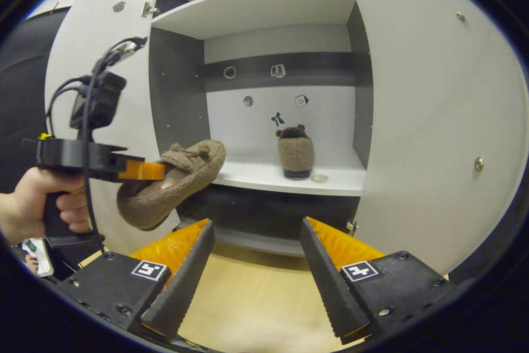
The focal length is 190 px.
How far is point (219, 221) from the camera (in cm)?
48.2
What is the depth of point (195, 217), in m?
0.50
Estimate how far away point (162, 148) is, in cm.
45.6
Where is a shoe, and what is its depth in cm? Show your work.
Location: (295, 144)
Edge pixels: (279, 154), (313, 149)
Size in the image = sqrt((313 - 279)^2 + (154 - 149)^2) = 34 px
Actual size ≈ 6.8 cm
Depth = focal length * actual size / size in the image = 190 * 6.8 / 34 = 38.0 cm
